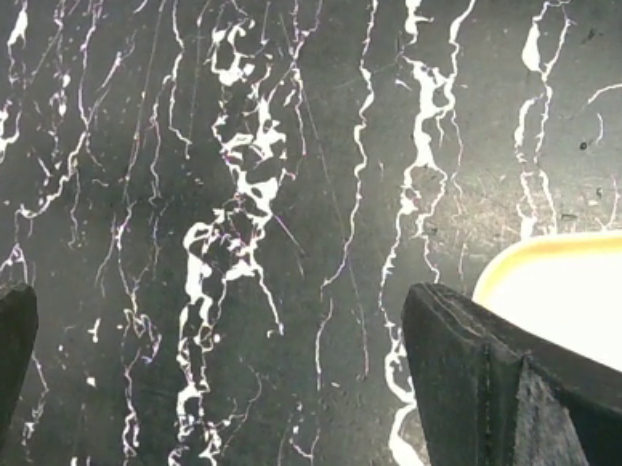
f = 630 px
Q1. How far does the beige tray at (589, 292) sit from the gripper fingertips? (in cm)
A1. About 24.6 cm.

